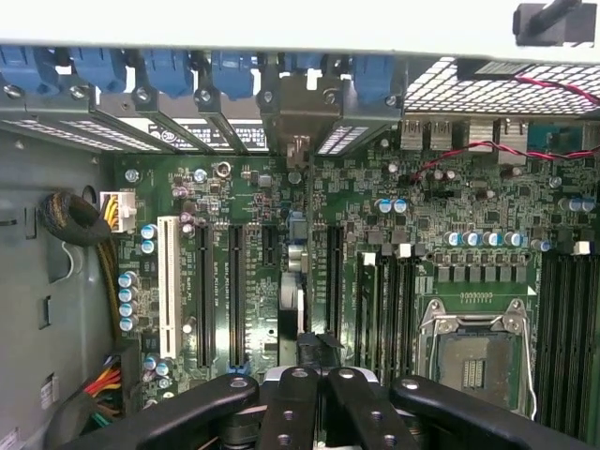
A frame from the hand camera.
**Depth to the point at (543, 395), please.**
9.7 inches

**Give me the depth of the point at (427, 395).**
3.7 inches

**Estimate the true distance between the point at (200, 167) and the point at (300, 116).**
4.9 inches

